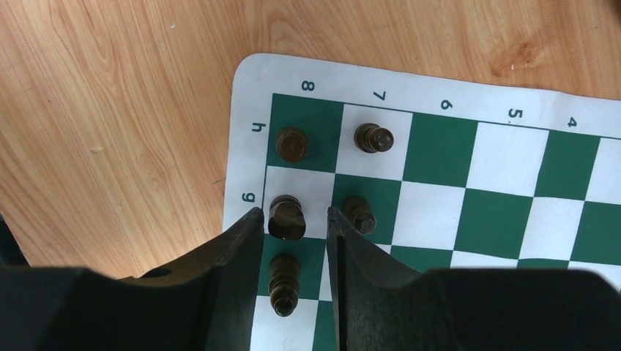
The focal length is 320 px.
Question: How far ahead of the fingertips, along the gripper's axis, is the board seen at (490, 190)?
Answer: Approx. 0.025 meters.

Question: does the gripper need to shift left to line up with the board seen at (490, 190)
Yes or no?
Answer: no

